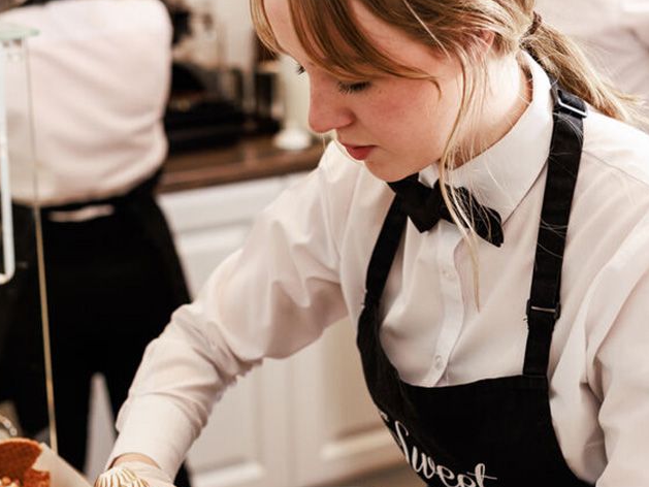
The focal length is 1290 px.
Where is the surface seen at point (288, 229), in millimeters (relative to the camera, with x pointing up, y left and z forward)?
(13, 35, 1243)

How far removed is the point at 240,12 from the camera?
10.6ft

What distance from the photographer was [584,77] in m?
1.13

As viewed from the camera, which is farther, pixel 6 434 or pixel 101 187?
pixel 101 187

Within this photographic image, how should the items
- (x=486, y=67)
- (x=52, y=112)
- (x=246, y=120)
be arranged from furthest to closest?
(x=246, y=120)
(x=52, y=112)
(x=486, y=67)

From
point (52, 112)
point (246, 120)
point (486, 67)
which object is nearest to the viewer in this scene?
point (486, 67)

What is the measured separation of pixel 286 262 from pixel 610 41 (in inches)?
28.2

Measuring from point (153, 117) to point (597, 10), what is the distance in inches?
36.8

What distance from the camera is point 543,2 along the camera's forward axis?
1.75m

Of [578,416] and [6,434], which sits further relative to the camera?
[6,434]

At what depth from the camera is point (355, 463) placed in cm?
296

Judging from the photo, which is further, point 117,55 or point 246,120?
point 246,120

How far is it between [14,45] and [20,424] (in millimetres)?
456

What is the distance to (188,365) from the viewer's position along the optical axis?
48.7 inches

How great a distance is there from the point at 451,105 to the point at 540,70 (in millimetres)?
150

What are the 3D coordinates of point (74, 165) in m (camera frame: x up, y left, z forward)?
(0.14, 0.44, 2.27)

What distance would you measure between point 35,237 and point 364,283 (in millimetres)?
406

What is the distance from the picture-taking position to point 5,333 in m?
1.35

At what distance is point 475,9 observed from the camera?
0.92 meters

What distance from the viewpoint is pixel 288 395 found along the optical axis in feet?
9.28

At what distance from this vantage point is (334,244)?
1.23 m

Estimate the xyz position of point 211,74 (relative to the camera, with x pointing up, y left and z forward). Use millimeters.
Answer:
(398, 268, 3057)

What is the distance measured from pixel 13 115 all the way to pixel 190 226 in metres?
1.29
